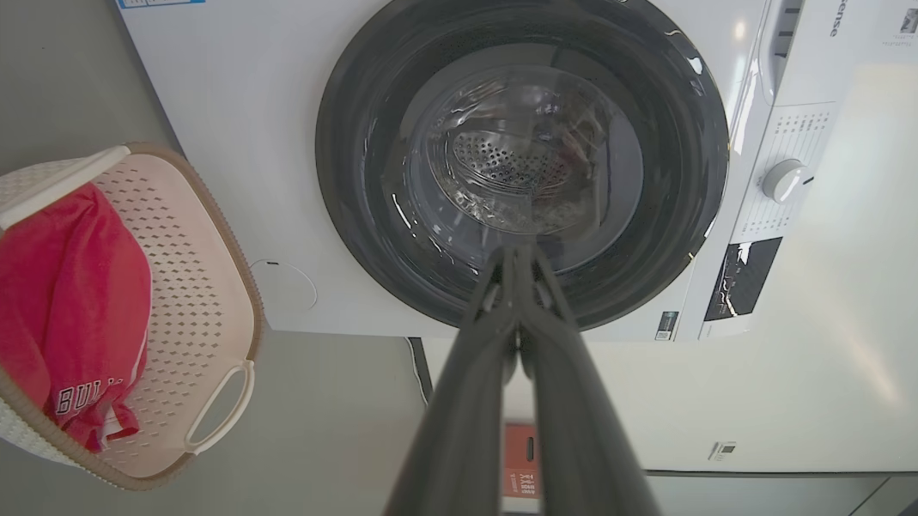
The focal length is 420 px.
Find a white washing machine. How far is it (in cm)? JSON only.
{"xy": [464, 75], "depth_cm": 48.8}
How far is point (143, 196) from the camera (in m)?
0.445
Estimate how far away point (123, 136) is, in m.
0.498
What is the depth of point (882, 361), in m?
1.592
